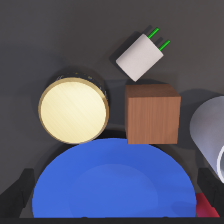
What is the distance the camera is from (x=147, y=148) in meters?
0.340

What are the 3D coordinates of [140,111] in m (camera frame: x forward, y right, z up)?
(0.286, 0.031, 0.000)

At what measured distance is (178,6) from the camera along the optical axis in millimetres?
302

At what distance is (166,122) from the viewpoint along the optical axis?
0.291m

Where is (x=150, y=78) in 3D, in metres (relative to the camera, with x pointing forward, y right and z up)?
(0.331, 0.048, 0.042)

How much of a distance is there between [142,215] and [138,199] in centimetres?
2.9

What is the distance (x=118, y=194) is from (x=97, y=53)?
205mm

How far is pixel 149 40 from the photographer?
0.951 feet

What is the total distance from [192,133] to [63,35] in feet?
0.671

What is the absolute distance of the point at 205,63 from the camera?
326 millimetres

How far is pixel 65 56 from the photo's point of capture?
31.9 centimetres

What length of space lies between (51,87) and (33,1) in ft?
0.334

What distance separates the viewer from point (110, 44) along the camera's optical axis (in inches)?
12.41

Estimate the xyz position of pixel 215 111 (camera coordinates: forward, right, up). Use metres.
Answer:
(0.310, 0.119, 0.001)

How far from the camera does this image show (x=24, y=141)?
357mm

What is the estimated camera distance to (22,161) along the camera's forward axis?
368mm
